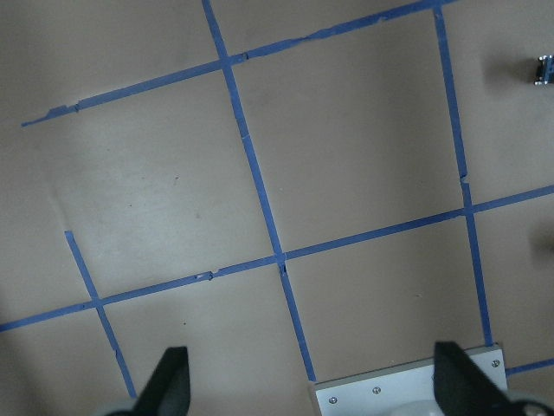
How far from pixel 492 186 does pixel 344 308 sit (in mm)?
238

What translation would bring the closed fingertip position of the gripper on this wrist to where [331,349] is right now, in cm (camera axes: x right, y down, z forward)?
(5.9, 13.4, 38.6)

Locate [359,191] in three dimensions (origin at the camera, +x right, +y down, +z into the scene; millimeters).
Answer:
(98, -21, 490)

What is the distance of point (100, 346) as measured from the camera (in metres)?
0.547

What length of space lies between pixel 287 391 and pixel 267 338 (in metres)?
0.088

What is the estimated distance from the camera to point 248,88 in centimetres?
46.0

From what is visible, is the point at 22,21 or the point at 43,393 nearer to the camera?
the point at 22,21

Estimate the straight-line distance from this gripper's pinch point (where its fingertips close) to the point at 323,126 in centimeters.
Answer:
34.8

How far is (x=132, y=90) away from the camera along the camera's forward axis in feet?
1.515

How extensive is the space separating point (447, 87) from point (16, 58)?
0.491 m

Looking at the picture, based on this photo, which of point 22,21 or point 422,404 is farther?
point 422,404

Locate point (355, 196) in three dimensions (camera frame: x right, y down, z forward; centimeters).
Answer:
(9.3, -1.4, 49.1)

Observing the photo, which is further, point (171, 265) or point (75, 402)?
point (75, 402)

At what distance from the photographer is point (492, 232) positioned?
1.644ft

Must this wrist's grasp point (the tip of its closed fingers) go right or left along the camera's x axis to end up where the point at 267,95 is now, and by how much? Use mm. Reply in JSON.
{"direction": "left", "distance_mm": 25}

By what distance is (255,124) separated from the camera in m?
0.470

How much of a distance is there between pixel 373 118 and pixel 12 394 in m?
0.621

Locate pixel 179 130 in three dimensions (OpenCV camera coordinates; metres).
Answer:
(-0.116, -0.091, 0.473)

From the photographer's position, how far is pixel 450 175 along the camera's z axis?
1.587 feet

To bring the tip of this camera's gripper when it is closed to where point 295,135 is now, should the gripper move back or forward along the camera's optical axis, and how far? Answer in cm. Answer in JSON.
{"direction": "forward", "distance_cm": 31.3}

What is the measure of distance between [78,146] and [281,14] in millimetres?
281

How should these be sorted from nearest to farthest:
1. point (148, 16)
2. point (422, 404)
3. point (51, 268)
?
point (148, 16)
point (51, 268)
point (422, 404)

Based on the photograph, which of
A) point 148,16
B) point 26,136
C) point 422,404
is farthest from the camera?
point 422,404

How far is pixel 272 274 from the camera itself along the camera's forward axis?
518 mm

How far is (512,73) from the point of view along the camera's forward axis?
45.4 cm

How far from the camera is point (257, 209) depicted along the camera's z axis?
49.6 cm

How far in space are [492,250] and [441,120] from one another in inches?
7.10
